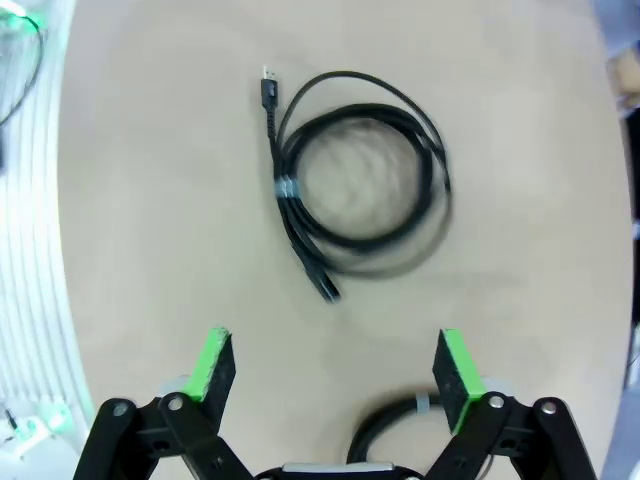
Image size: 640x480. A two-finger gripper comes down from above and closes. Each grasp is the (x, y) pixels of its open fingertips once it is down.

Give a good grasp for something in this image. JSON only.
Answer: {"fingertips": [[404, 170], [447, 166]]}

